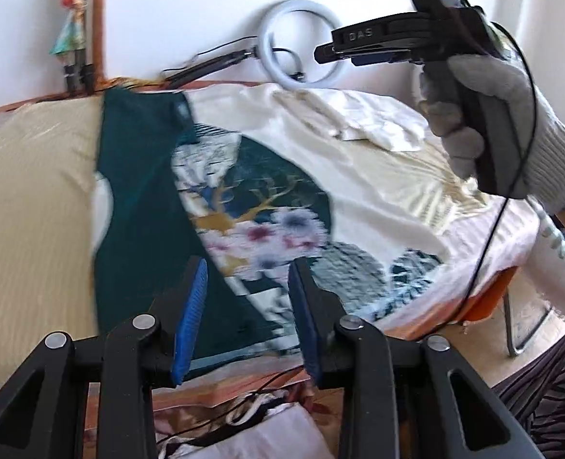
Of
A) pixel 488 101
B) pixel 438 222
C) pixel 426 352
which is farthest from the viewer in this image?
pixel 438 222

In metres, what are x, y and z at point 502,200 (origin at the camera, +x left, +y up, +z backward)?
(-0.446, 0.040, -0.478)

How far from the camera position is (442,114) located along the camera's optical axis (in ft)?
0.599

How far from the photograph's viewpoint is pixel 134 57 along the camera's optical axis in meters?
0.539

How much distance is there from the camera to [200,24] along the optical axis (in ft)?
1.808

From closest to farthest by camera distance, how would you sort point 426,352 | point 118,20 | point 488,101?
1. point 426,352
2. point 488,101
3. point 118,20

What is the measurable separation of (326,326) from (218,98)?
0.572 meters

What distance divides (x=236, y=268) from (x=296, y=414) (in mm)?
389

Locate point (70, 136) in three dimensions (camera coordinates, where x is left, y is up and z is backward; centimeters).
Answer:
(33.7, 14.1, -36.8)

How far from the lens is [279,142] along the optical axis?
0.453m

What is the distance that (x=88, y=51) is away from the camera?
445 mm

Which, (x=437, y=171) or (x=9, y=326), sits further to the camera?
(x=437, y=171)

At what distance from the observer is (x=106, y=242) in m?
0.254

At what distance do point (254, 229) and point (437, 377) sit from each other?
0.873 ft

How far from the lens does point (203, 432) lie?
429 mm

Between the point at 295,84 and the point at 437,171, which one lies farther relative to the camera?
the point at 295,84

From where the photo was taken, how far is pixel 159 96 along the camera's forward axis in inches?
20.48

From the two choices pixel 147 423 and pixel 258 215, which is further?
pixel 258 215

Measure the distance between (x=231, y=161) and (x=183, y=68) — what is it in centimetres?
35.7

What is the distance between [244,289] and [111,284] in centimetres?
11.9

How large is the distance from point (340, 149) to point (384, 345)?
438 millimetres

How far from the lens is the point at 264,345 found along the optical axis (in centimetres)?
22.2

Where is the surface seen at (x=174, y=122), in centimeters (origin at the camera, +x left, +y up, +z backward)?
(17.9, 17.7, -44.9)
